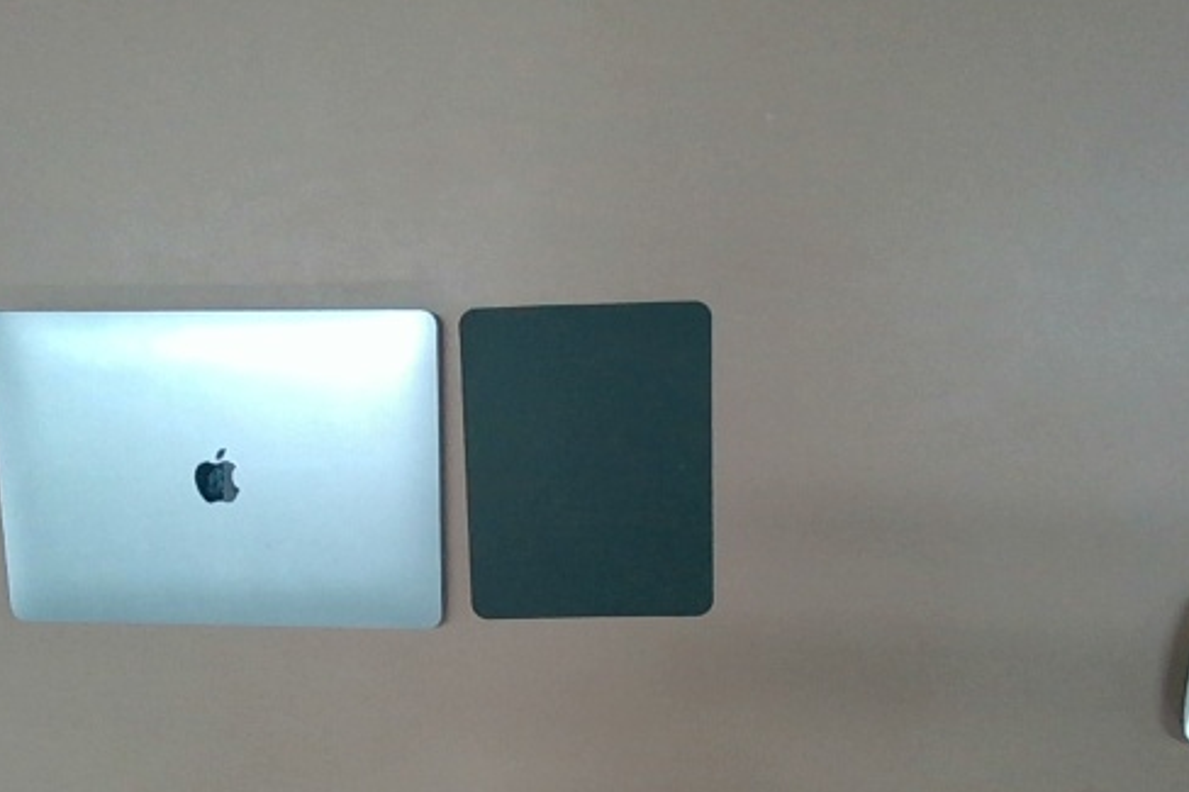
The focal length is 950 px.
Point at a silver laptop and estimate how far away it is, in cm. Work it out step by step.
Position in the image: (210, 469)
Endpoints: (213, 314), (215, 623)
Size in pixels = sqrt((215 - 213)^2 + (623 - 314)^2) = 309 px
Physical size: about 20.8 cm
Distance = focal length * physical size / size in pixels = 950 * 20.8 / 309 = 63.9 cm
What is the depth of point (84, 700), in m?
0.671
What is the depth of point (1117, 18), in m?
0.576
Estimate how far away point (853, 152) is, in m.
0.594
